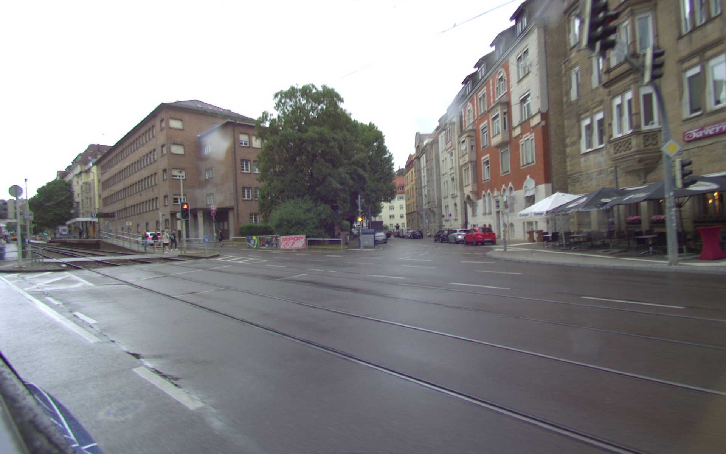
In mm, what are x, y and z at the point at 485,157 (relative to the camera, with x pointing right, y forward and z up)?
(13617, 40013, 6991)

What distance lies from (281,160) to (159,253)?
1356cm

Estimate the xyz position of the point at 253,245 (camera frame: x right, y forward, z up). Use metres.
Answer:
(-7.98, 29.07, -1.46)

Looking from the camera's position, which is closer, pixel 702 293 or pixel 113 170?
pixel 702 293

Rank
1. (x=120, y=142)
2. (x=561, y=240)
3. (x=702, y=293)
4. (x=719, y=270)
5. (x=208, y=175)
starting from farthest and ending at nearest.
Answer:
(x=120, y=142), (x=208, y=175), (x=561, y=240), (x=719, y=270), (x=702, y=293)

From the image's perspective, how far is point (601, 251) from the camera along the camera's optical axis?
1776 centimetres

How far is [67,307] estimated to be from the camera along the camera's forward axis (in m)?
7.86

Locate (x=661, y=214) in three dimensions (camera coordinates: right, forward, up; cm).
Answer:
(1438, 1786, 53)

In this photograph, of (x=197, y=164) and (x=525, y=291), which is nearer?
(x=525, y=291)

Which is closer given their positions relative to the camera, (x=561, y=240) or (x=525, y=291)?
(x=525, y=291)

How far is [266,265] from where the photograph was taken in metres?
15.9

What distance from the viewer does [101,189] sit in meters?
79.9

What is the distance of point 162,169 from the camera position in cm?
5137

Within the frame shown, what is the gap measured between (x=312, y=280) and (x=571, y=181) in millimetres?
21188

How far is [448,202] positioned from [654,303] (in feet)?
164

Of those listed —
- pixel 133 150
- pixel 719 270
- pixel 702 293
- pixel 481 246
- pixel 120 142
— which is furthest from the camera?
pixel 120 142

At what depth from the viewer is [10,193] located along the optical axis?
17811 mm

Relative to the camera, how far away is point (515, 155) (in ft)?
108

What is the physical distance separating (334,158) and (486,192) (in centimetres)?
1708

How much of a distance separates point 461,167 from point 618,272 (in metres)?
36.8

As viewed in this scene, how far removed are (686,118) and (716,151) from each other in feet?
6.32

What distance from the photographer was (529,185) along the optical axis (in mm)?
29356

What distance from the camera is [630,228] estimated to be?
65.4ft
